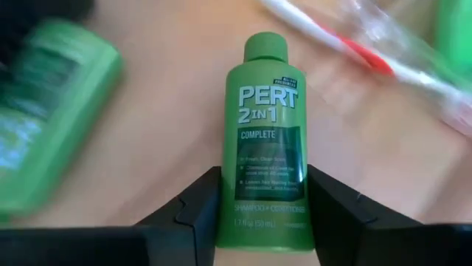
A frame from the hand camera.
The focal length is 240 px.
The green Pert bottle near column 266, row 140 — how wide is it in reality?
3.3 cm, roughly.
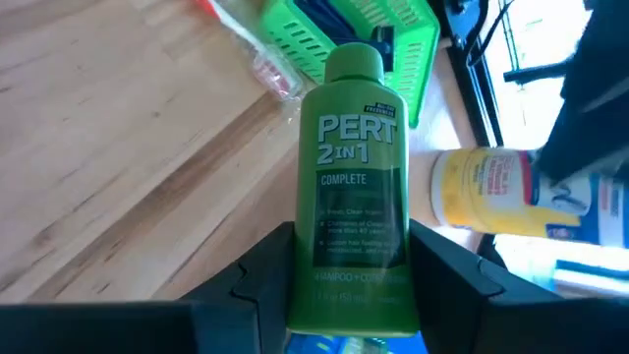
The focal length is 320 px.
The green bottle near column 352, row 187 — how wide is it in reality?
3.3 cm, roughly.
